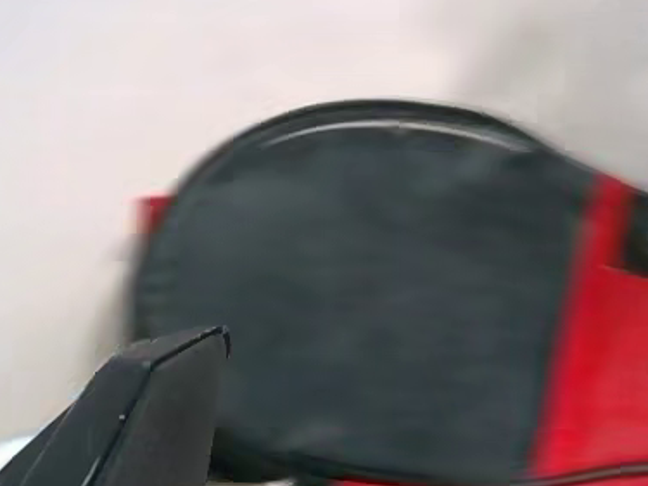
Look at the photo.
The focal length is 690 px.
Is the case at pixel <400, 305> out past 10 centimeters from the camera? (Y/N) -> Y
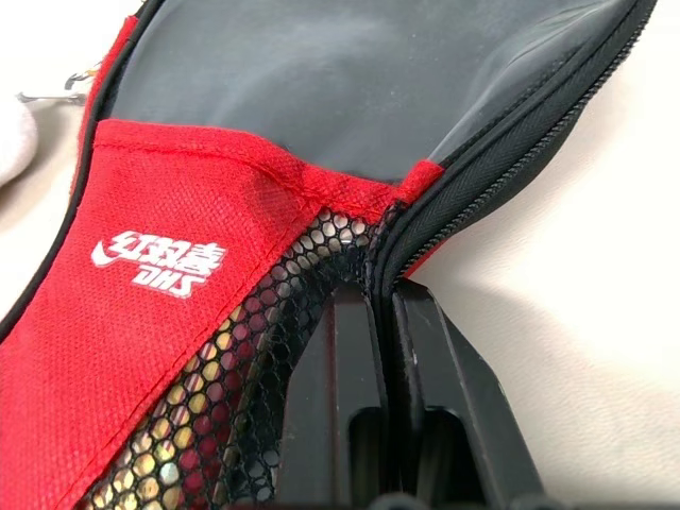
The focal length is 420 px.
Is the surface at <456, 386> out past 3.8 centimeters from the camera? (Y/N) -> Y
